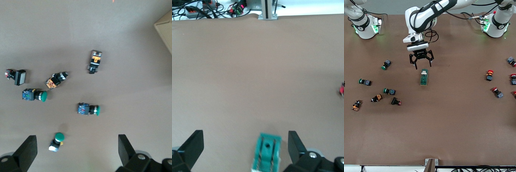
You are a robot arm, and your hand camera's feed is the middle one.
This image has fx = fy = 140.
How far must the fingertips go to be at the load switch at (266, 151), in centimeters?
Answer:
10.0 centimeters
